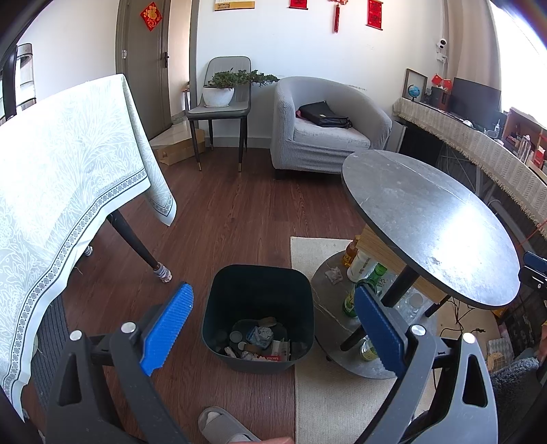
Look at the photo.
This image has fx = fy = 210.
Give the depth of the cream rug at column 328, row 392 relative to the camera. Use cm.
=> 46.9cm
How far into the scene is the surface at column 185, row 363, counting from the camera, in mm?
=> 514mm
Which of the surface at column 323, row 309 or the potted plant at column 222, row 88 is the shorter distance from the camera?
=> The surface at column 323, row 309
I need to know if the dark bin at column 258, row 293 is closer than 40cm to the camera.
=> No
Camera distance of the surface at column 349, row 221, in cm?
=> 108.5cm
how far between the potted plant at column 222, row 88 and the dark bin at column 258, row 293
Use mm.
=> 1240mm
